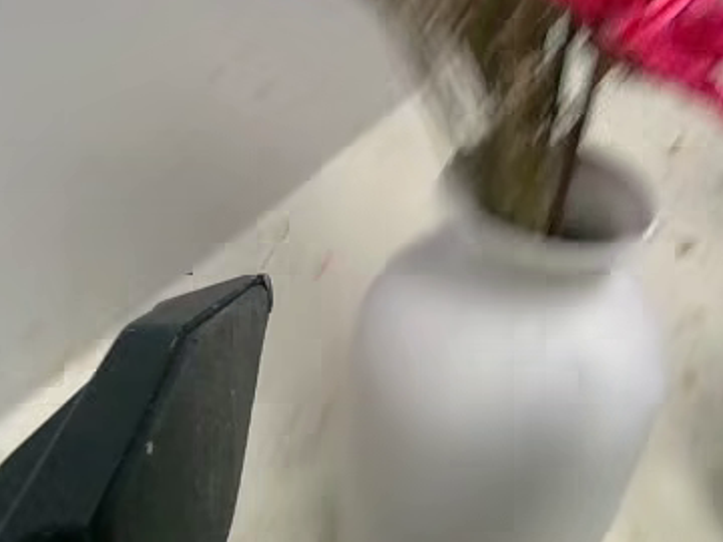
The scene depth at pixel (139,362) is 77 mm.
Pixel (284,81) sits 504 mm from the camera.
The straight-line distance between pixel (513,396) and pixel (284,81) is 384 mm.
The distance between the lens and pixel (513,396) is 157 mm.
How much farther pixel (304,241) is than pixel (286,488) from the camera: 109 mm.
The z-distance from the camera to pixel (701,432) is 296 mm.
